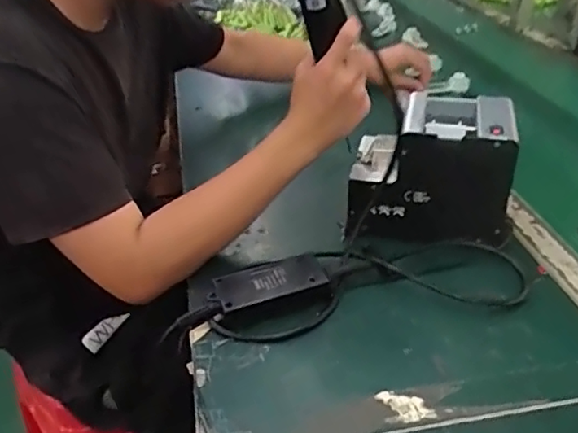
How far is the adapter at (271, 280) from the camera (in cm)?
62.1
